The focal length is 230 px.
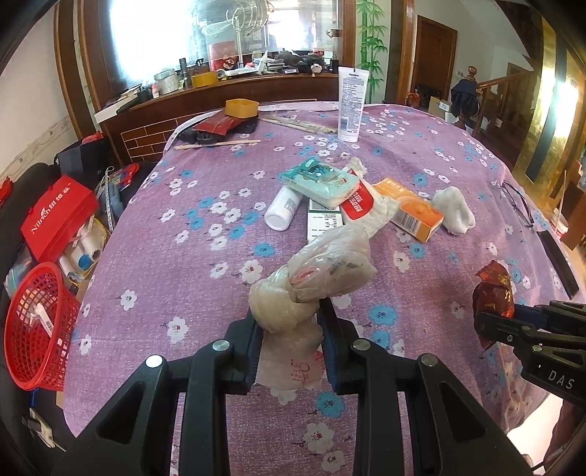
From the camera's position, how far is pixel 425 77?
2.83 m

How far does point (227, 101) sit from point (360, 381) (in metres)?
0.55

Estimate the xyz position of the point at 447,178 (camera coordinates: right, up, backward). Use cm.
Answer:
(30.0, 12.6, -34.6)

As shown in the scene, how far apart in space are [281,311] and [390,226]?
0.22m

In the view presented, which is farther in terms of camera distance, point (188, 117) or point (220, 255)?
point (188, 117)

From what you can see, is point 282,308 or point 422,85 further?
point 422,85

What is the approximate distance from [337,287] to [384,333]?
0.374ft

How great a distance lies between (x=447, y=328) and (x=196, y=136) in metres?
0.54

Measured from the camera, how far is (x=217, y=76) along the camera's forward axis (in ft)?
2.29

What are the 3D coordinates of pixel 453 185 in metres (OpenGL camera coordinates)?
(0.301, 0.110, -0.332)

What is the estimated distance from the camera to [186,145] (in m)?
0.43

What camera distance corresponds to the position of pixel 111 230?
24.81 inches

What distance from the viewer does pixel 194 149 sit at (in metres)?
0.42

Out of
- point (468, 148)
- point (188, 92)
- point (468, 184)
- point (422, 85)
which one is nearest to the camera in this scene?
point (468, 184)

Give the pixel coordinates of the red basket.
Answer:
(37, 330)

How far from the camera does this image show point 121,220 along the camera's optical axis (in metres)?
0.29

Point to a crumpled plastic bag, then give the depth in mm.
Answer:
[315, 278], 93 mm

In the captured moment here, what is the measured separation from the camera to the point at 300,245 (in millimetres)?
250

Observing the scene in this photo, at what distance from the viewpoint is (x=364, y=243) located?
4.09 inches
